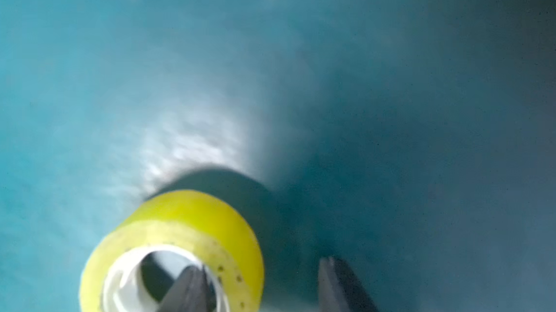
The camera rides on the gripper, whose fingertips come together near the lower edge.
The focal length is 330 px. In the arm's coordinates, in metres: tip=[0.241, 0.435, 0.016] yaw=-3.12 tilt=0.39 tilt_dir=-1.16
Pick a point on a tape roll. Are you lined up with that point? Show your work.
Tape roll: at (183, 228)
Where the gripper would land: (255, 295)
Error right in the picture ≈ -0.015 m
Error up in the picture ≈ 0.026 m
Picture right, in the arm's axes = (cos(yaw), sin(yaw)) = (cos(-3.12), sin(-3.12)) = (-1.000, -0.022)
Picture up, in the arm's axes = (-sin(yaw), cos(yaw)) = (0.022, -1.000)
Move = error right · picture right + error up · picture up = -0.015 · (-1.000, -0.022) + 0.026 · (0.022, -1.000) = (0.016, -0.026) m
Target = tip + move = (0.241, 0.435) + (0.016, -0.026) = (0.257, 0.409) m
Length of the move = √(0.016² + (-0.026)²) = 0.031 m
Lined up (within 0.02 m)? 0.031 ≥ 0.02, so no
